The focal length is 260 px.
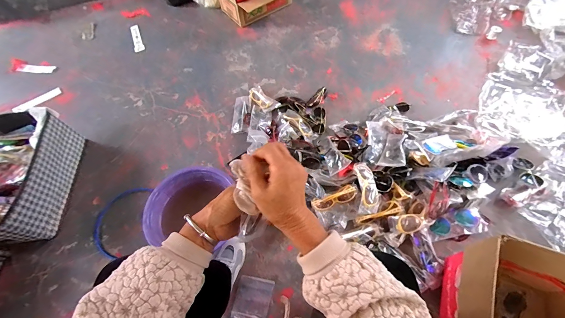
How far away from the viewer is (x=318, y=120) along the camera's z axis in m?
1.055

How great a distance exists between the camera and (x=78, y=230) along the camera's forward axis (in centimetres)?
86.3

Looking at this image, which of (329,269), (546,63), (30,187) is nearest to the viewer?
(329,269)

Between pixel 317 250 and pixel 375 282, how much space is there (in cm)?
7.0

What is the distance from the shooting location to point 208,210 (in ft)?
1.186

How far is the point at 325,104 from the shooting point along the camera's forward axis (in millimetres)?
1110

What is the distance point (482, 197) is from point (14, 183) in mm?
1501

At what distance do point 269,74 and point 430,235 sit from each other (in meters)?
0.937

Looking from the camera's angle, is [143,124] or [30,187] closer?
[30,187]

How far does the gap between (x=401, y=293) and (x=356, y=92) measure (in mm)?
1013

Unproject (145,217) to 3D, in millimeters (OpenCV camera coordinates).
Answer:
(-420, 179, 786)

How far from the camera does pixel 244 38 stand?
1.408m

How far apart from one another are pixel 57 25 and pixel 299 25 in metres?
1.441

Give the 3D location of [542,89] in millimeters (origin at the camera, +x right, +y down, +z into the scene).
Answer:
(954, -254, 941)

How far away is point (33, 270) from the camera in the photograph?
2.675 ft

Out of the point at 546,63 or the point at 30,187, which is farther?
the point at 546,63

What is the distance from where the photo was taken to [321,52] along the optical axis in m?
1.298

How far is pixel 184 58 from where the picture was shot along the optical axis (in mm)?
1323

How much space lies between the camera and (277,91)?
116.4 centimetres

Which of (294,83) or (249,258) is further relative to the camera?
(294,83)

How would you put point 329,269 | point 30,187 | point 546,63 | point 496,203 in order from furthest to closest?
1. point 546,63
2. point 496,203
3. point 30,187
4. point 329,269

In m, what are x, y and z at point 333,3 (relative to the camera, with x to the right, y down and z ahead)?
(0.314, -0.948, 1.570)

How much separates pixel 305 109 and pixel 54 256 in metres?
1.021
